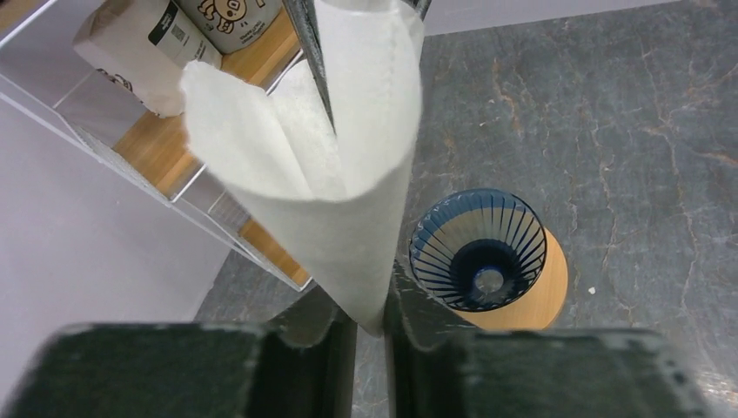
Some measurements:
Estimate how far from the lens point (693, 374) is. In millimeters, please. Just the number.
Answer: 330
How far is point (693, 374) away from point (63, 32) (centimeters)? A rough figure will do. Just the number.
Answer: 70
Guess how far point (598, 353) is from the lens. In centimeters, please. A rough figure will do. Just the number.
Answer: 3
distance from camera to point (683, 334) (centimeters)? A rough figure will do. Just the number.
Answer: 35
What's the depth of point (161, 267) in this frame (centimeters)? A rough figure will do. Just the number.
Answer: 57
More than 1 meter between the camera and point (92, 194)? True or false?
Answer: false
